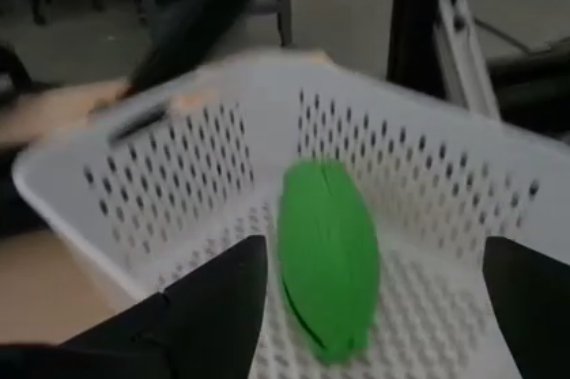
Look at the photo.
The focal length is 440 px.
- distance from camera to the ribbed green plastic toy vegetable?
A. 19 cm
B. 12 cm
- A
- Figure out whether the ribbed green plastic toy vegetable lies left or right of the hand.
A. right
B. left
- B
